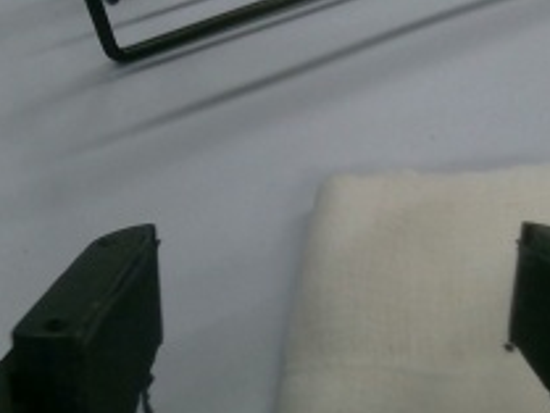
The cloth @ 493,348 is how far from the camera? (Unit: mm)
131 mm
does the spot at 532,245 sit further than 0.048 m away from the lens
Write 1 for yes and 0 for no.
1
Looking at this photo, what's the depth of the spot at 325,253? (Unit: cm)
14.1 cm
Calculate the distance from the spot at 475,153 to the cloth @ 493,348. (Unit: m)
0.058 m
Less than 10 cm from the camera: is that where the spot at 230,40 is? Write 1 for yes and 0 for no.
0
